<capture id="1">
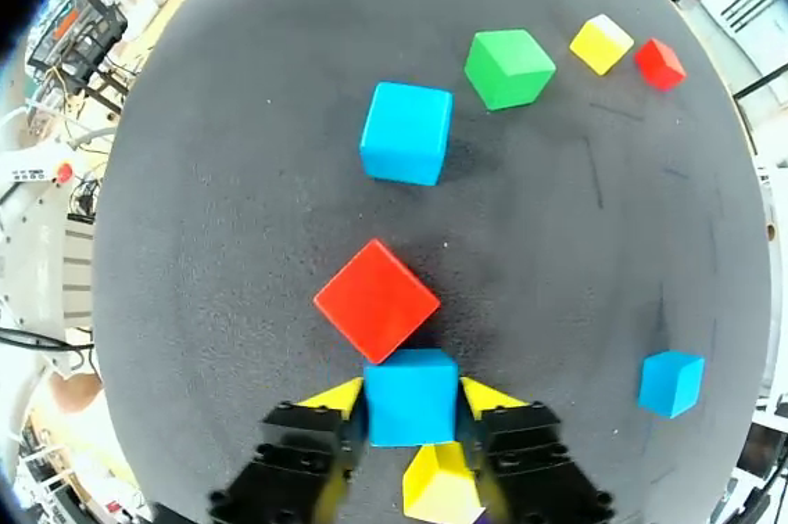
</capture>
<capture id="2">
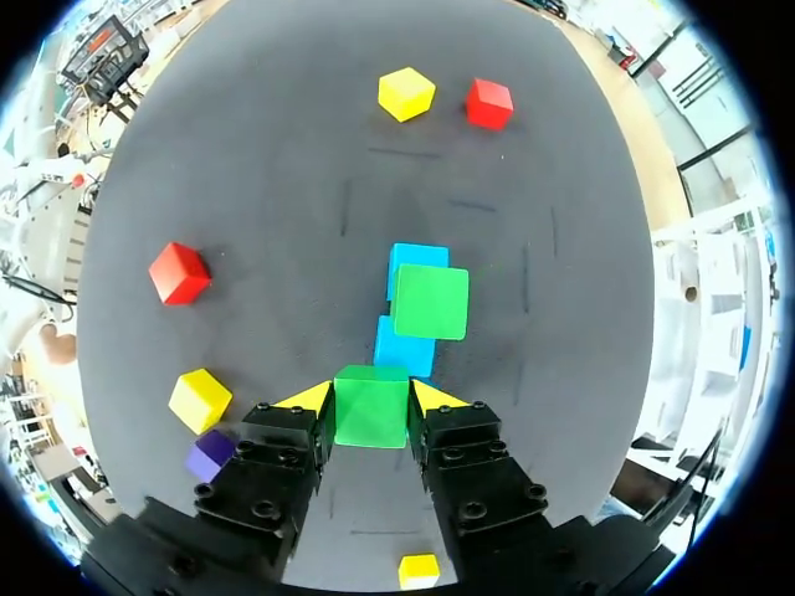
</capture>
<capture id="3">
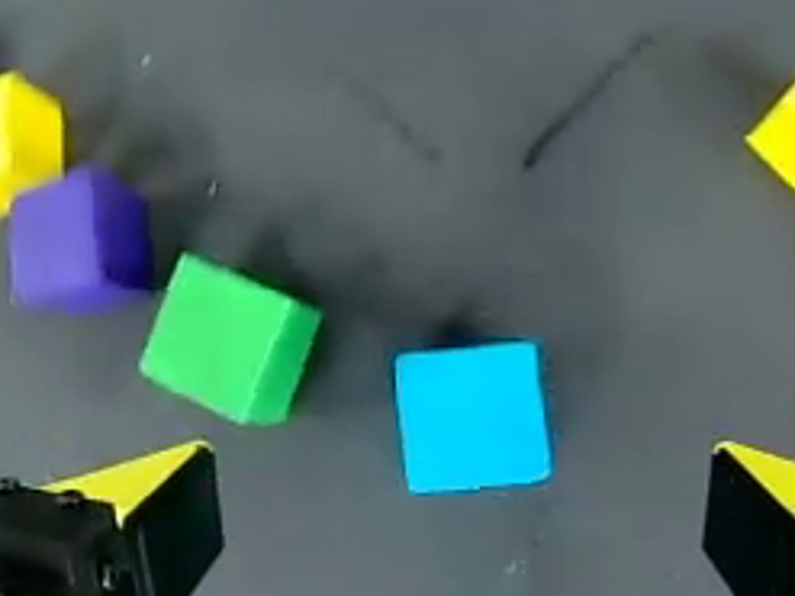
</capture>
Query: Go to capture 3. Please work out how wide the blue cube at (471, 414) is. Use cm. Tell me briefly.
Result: About 3.0 cm.
